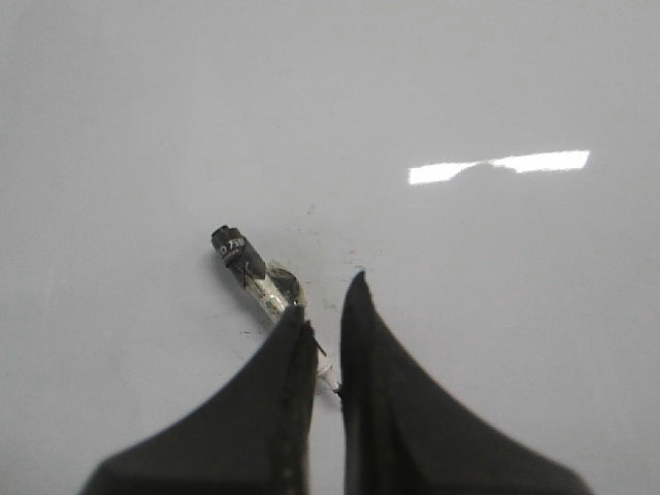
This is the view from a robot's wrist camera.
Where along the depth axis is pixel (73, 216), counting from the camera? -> about 35.7 cm
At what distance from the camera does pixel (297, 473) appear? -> about 7.6 cm
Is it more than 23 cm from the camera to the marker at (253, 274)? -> yep
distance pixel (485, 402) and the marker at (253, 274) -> about 17.5 cm
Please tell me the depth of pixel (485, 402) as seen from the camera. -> about 33.8 cm
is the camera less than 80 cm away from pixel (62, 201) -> yep
